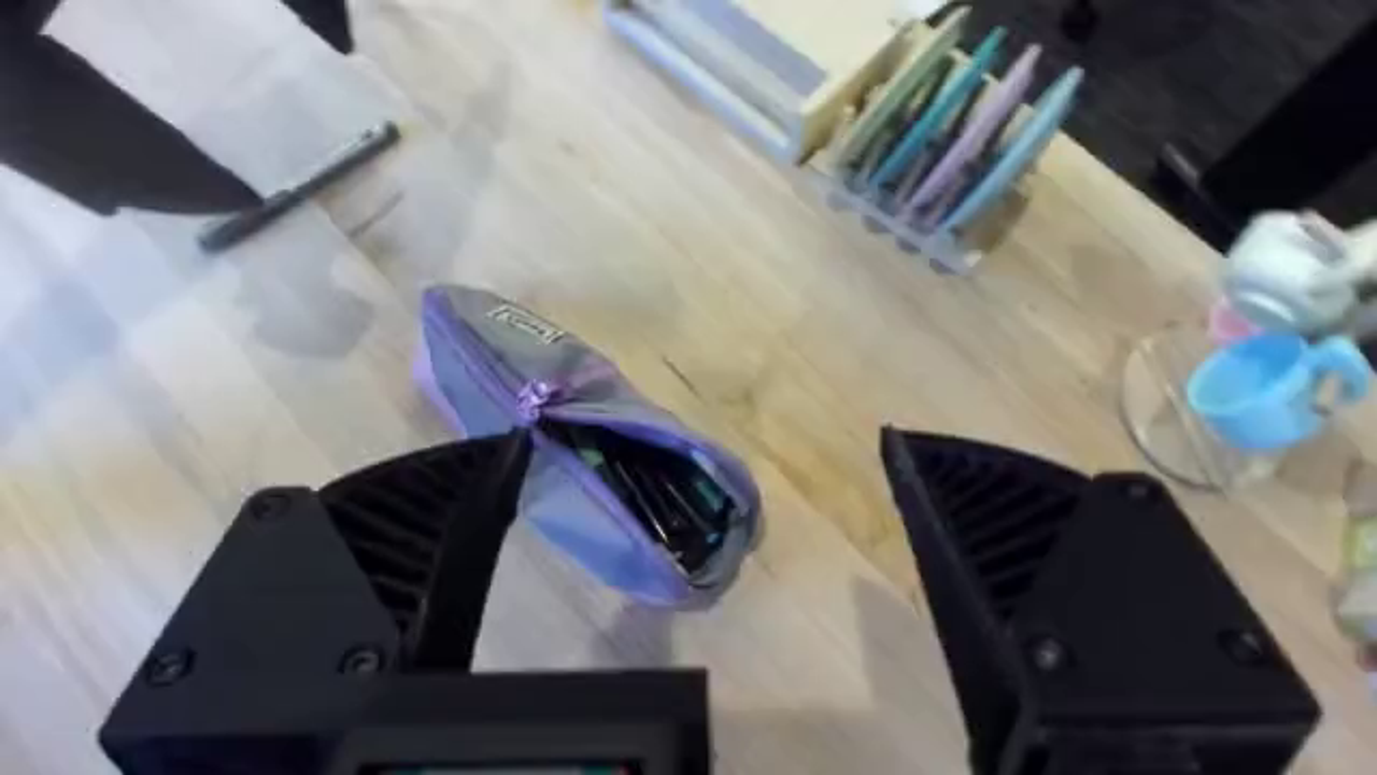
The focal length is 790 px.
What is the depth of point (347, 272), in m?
0.495
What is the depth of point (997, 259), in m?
0.511
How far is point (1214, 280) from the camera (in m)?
0.511
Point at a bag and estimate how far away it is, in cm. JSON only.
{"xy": [633, 537], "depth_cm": 35.8}
